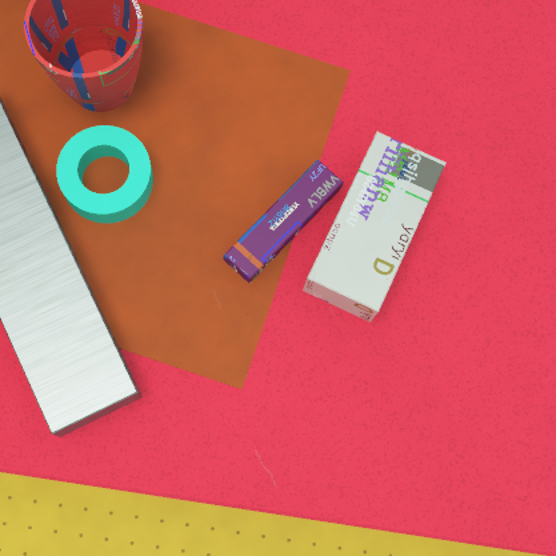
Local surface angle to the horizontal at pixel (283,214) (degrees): 0°
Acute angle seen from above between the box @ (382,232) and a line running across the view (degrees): 65°
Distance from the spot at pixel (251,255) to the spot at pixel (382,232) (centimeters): 8 cm
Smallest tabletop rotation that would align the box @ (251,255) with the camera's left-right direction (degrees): 47°
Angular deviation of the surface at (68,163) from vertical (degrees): 90°
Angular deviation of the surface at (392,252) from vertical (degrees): 90°
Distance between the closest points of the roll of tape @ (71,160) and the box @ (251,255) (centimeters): 6 cm
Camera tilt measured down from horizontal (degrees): 76°
